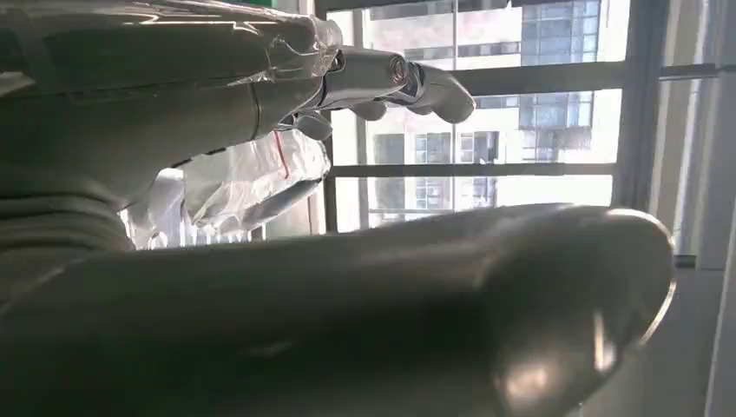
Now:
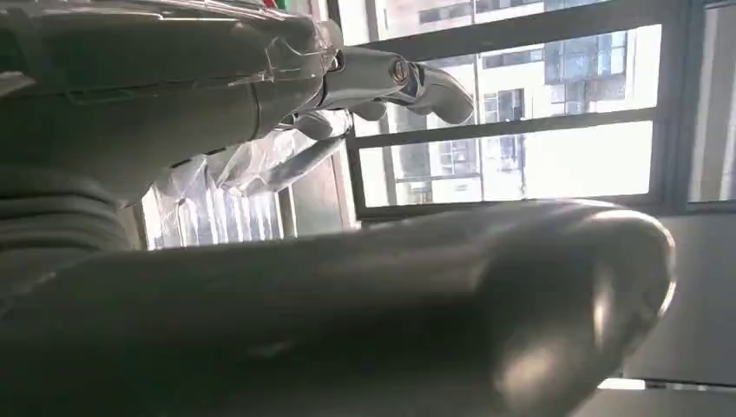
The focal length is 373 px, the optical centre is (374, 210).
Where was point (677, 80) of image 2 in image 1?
[635, 140]
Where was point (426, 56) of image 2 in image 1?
hidden
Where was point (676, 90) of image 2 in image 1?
[634, 149]
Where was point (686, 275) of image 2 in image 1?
hidden
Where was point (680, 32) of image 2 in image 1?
[638, 97]
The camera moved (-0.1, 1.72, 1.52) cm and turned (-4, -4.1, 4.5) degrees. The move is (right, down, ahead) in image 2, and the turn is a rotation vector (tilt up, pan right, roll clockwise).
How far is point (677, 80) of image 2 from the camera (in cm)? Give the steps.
Match in image 1: (635, 140)
Lens distortion: small
Without the rotation = (635, 140) rotated by (4, 4.1, -4.5) degrees = (674, 85)
Shift in y = 85 - 80 = 5 px, too small to triangulate
Depth ≈ 150.5 cm
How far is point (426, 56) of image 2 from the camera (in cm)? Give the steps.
Match in image 1: hidden, so can't triangulate
Depth ≈ 180.7 cm
